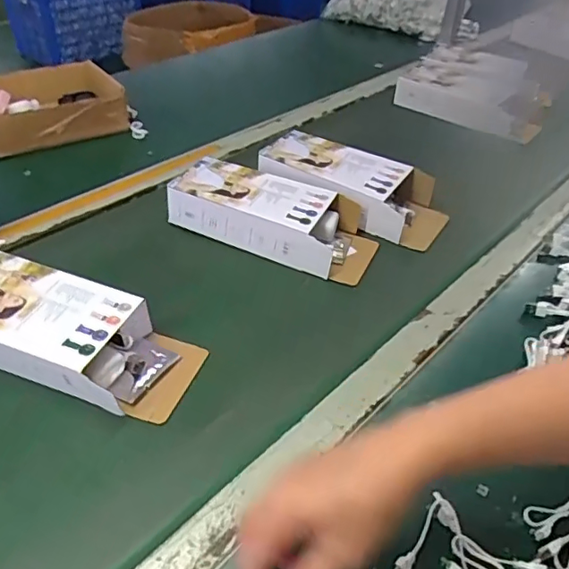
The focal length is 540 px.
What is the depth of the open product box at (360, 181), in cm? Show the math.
Opposite edges: (258, 153), (448, 221)
Actual size: about 27.4 cm
Apparent size = sqrt((448 - 258)^2 + (221 - 153)^2) = 202 px
Distance from the camera = focal length * actual size / apparent size = 540 * 27.4 / 202 = 73.2 cm
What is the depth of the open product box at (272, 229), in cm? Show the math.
Opposite edges: (168, 182), (376, 252)
Actual size: about 27.2 cm
Apparent size = sqrt((376 - 168)^2 + (252 - 182)^2) = 219 px
Distance from the camera = focal length * actual size / apparent size = 540 * 27.2 / 219 = 67.1 cm
